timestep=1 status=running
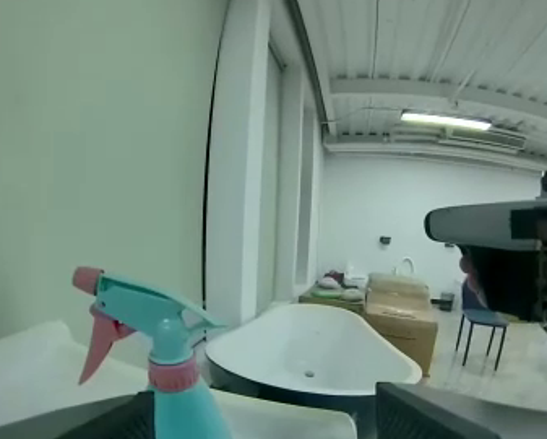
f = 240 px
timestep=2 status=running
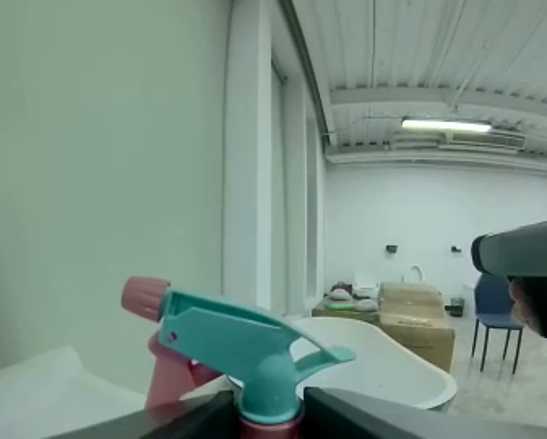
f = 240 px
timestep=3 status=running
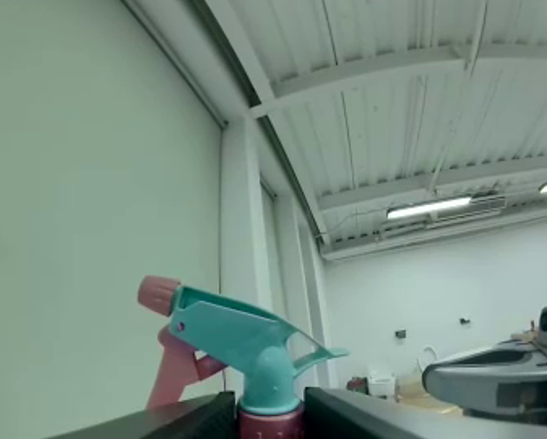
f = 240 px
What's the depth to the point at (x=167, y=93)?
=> ~1.12m.
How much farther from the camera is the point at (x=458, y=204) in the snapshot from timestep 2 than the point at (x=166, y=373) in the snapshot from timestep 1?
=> 3.38m.
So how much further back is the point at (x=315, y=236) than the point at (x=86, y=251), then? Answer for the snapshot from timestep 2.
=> ~2.25m.
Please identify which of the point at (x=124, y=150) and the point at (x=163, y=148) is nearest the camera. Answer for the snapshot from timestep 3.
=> The point at (x=124, y=150).
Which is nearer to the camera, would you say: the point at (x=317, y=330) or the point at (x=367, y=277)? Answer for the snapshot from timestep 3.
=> The point at (x=317, y=330).
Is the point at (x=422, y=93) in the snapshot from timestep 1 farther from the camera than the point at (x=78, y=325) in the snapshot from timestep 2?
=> Yep.
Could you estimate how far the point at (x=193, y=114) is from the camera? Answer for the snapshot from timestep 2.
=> ~0.93m.
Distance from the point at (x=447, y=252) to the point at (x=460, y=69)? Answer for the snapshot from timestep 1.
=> ~2.66m.
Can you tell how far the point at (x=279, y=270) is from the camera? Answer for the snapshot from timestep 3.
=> ~2.12m.
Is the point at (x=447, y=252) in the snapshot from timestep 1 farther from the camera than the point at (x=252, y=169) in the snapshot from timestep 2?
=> Yep.
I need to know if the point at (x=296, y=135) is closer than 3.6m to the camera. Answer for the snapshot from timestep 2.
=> Yep.
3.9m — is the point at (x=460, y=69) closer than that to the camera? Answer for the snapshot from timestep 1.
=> Yep.
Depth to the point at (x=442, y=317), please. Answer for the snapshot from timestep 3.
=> ~3.21m.
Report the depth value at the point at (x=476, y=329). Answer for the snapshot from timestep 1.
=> ~2.40m.
